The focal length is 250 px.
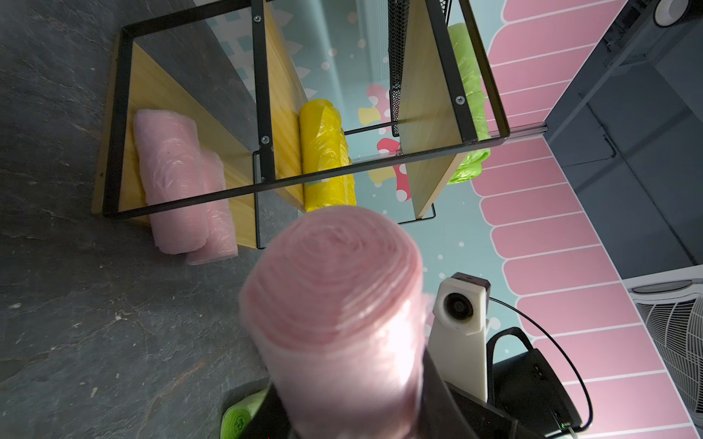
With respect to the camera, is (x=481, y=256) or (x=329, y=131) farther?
(x=481, y=256)

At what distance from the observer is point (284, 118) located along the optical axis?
26.2 centimetres

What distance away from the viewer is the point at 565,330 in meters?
0.682

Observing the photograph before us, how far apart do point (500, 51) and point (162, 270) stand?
2.812 feet

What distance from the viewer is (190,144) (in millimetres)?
278

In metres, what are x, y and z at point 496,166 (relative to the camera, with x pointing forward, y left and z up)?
(0.902, -0.522, 0.161)

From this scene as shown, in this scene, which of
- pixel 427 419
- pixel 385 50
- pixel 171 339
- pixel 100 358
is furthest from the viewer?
pixel 385 50

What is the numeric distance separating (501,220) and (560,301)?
0.267 m

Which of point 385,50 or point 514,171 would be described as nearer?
point 385,50

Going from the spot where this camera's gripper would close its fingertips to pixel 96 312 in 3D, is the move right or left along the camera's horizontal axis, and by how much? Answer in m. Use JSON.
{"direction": "left", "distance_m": 0.226}

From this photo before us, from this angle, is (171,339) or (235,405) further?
(235,405)

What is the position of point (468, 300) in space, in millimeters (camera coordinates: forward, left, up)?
(193, -90, -64)

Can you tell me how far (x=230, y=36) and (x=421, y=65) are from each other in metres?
0.464

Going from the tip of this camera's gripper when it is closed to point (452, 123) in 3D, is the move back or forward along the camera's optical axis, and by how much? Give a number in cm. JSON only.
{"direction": "forward", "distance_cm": 11.8}

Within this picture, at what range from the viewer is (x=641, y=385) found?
618 millimetres

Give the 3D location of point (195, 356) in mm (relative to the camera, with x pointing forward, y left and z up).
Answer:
(313, 203, -172)

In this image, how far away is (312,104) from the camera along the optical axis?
0.304 m

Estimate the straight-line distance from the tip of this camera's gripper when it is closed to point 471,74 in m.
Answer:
0.244

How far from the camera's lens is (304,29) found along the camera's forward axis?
533 mm

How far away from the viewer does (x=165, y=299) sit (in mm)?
283

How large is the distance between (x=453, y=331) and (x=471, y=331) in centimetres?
1.3

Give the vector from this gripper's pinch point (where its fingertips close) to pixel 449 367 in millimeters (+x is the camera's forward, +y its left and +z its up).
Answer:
(104, -77, -67)

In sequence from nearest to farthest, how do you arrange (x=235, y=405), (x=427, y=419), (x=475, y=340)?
(x=427, y=419) < (x=475, y=340) < (x=235, y=405)

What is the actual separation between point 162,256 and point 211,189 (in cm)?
9.1

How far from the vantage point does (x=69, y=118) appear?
0.218 m

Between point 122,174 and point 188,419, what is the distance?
0.882 ft

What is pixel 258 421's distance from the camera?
6.6 cm
